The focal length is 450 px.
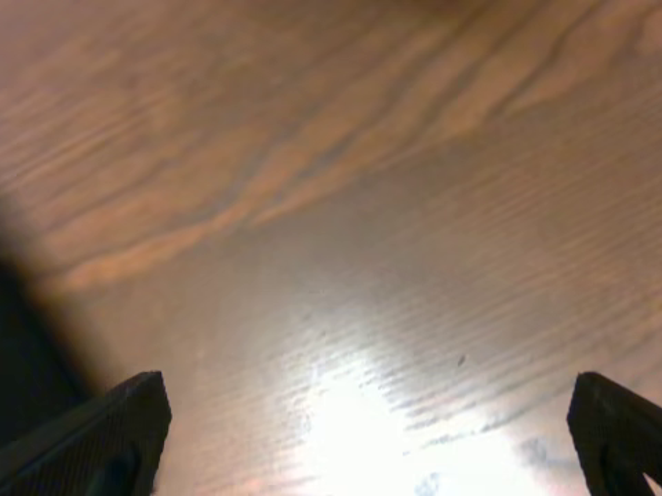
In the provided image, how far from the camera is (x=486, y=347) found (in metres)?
0.249

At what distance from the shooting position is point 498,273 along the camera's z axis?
0.790 feet

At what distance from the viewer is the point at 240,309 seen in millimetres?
271

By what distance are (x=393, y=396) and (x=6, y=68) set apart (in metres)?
0.294

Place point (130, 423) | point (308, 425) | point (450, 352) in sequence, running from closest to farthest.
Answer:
1. point (130, 423)
2. point (450, 352)
3. point (308, 425)

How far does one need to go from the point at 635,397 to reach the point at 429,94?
18.7 centimetres

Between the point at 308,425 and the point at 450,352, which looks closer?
the point at 450,352

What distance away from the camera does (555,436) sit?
251 millimetres

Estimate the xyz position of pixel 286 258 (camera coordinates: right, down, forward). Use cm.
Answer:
(-2.5, 0.6, 26.1)

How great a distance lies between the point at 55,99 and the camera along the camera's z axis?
267 mm

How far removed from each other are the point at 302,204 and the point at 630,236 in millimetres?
178

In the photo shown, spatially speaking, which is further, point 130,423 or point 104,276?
point 104,276

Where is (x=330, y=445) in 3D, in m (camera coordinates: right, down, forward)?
(0.000, 0.122, 0.277)

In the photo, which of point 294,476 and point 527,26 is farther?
point 294,476

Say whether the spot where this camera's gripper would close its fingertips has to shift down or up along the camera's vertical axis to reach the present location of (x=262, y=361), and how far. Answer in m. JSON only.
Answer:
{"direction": "down", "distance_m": 0.034}

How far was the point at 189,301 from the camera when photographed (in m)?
0.276

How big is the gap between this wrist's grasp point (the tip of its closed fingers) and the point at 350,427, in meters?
0.193

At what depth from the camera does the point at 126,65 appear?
0.257 m

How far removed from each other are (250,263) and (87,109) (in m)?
0.128

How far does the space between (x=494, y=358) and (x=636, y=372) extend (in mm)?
79

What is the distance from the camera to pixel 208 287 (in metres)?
0.272

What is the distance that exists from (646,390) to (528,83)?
0.183m

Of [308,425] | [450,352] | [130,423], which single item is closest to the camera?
[130,423]

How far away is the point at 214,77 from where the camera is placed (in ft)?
0.818

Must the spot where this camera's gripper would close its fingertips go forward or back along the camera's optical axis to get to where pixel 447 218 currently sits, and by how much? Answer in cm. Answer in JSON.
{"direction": "forward", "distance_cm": 14.6}

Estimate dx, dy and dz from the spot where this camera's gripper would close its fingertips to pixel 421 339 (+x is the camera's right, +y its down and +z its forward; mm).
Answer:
(45, 18, 161)

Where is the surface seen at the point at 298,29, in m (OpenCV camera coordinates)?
(-0.017, -0.115, 0.237)
